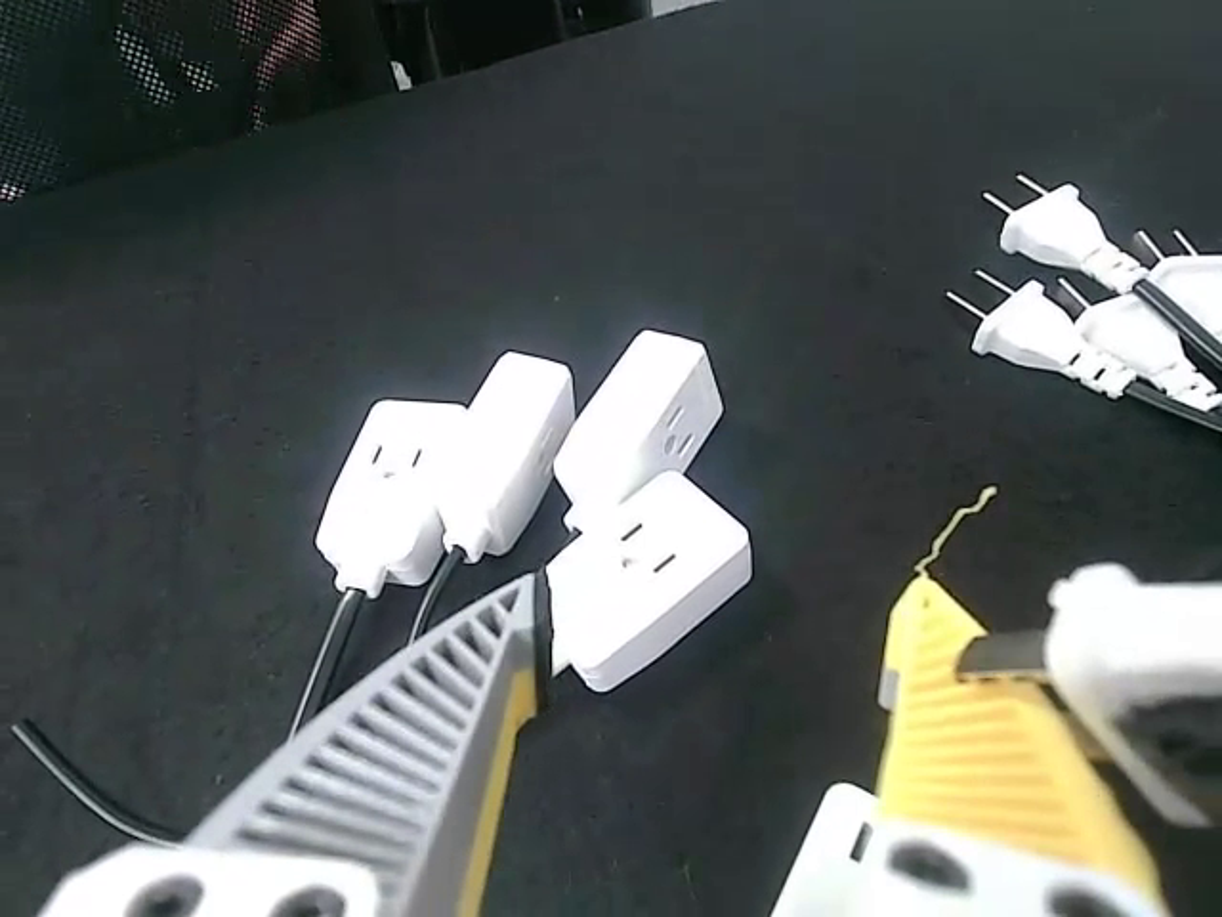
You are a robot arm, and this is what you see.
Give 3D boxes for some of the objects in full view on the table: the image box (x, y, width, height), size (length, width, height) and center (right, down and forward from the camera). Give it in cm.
1. white two-prong plug: [554, 331, 168, 200], [6.3, 2.5, 3.5], [0.7, 0.0, 24.5] cm
2. white two-prong plug: [315, 399, 149, 199], [6.1, 3.2, 2.4], [-6.0, 1.5, 24.8] cm

